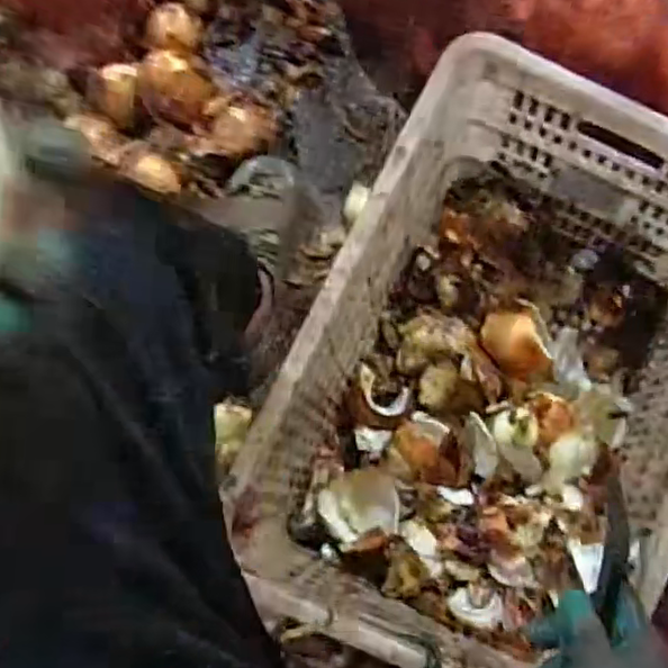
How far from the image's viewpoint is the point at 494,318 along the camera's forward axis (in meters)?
0.770

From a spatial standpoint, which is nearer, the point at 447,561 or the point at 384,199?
the point at 384,199

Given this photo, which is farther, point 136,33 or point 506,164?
point 136,33

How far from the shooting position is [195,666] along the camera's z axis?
0.457 meters

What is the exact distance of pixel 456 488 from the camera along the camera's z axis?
2.362ft

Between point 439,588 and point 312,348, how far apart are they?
30.3 centimetres

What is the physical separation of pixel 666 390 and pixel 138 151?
66.5 cm

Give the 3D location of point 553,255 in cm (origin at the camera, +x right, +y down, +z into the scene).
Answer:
(28.5, -9.9, 85.9)

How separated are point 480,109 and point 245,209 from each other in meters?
0.337

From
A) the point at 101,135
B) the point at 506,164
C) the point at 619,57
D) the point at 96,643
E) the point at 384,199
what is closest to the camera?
the point at 96,643

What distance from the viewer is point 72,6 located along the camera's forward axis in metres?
0.883

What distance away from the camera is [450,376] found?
0.752 meters

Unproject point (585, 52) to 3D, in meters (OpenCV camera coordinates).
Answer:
(0.258, -0.283, 0.691)

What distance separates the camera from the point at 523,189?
794 mm

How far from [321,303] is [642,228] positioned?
1.314 ft

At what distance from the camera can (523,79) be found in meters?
0.627

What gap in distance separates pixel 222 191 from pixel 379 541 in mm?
472

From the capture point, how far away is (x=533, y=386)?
774mm

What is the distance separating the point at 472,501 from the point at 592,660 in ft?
1.027

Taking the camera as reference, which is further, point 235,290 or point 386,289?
point 386,289

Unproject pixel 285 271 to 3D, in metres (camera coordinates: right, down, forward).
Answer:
(-0.051, -0.072, 0.884)

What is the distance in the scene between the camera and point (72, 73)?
0.920 m

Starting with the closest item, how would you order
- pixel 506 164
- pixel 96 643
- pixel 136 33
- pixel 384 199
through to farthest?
pixel 96 643
pixel 384 199
pixel 506 164
pixel 136 33
